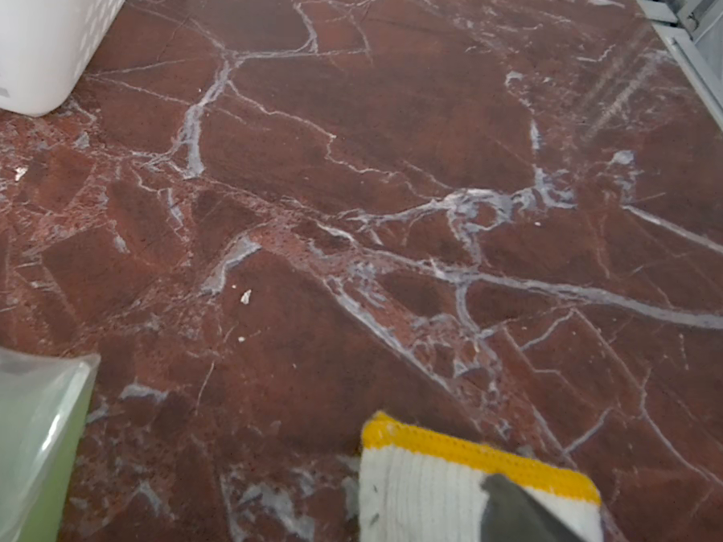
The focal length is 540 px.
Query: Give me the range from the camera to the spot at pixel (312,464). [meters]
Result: Approximately 0.178 m.
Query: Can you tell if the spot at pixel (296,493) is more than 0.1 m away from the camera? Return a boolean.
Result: True
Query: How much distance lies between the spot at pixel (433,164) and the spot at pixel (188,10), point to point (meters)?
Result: Approximately 0.148 m.
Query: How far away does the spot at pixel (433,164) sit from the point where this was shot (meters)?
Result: Approximately 0.265 m.
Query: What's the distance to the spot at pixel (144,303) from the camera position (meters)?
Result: Approximately 0.182 m.
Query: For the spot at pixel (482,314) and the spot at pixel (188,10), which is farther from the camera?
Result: The spot at pixel (188,10).
